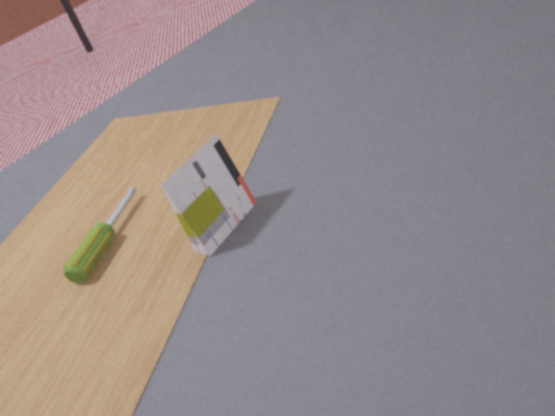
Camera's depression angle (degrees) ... 37
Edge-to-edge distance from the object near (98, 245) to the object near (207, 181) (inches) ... 4.3
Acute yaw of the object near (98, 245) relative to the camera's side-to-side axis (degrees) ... 77
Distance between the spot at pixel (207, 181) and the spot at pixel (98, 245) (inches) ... 5.8
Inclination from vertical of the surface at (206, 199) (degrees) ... 13
